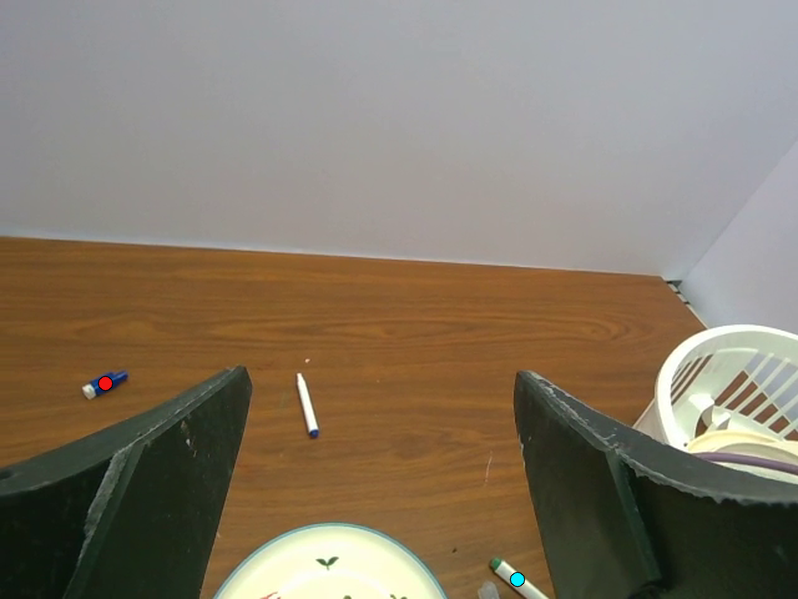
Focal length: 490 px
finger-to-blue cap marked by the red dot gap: 44.8 cm
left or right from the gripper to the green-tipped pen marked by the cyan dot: right
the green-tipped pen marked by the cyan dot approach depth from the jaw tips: 2.6 cm
